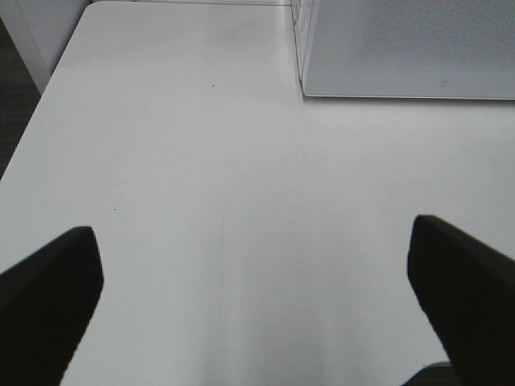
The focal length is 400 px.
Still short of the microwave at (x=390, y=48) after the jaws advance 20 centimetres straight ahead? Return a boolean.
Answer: true
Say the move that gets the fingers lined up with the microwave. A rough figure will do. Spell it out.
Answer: right by seventeen centimetres, up by four centimetres
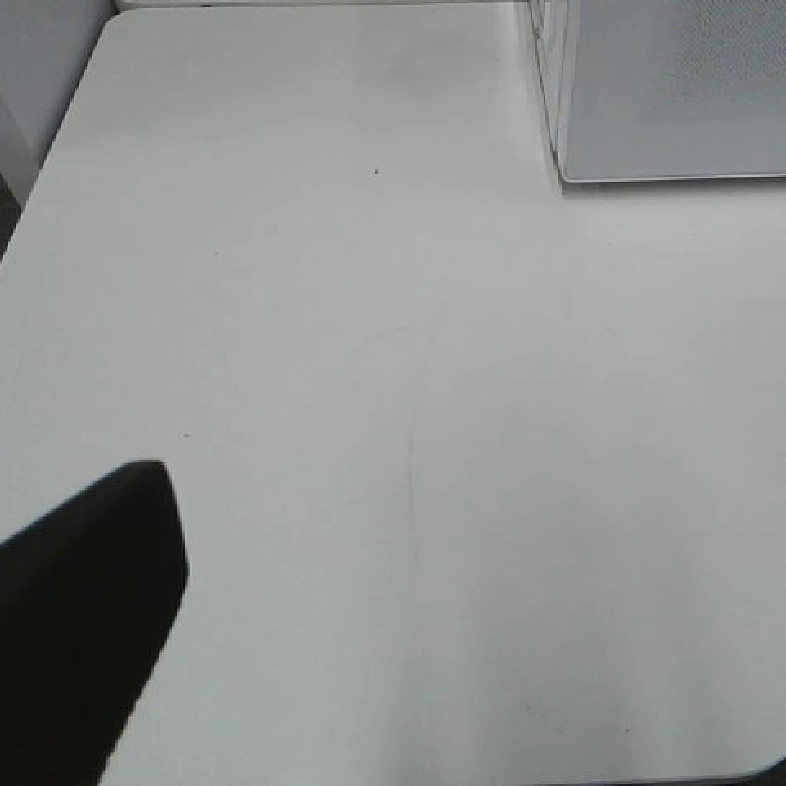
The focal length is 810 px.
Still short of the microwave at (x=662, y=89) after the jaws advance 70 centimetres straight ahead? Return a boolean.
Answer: false
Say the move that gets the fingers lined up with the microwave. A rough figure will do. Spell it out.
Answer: right by ten centimetres, up by five centimetres
